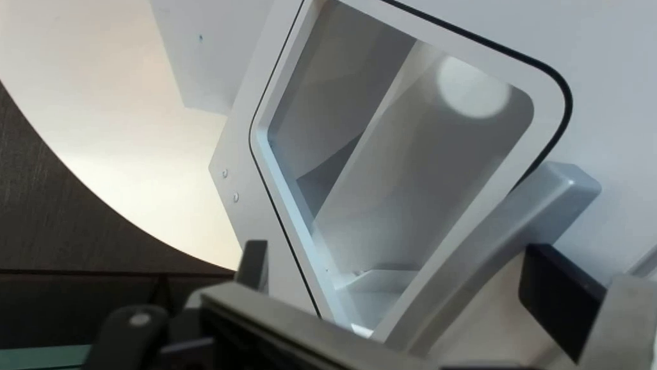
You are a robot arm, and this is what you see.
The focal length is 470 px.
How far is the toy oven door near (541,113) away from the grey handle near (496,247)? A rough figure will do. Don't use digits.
fifty-four millimetres
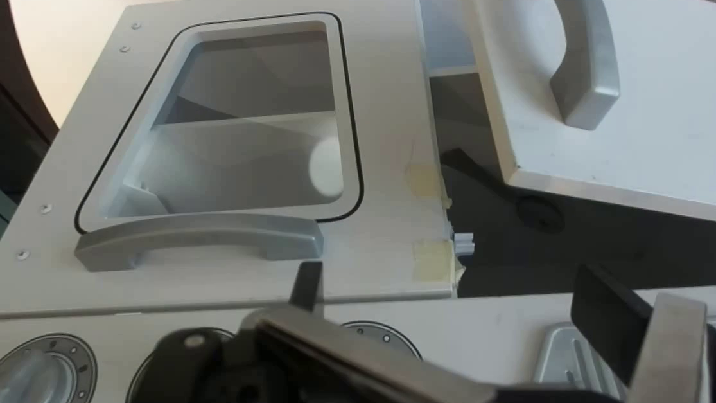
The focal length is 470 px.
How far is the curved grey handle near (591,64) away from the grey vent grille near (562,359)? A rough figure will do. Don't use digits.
one hundred nineteen millimetres
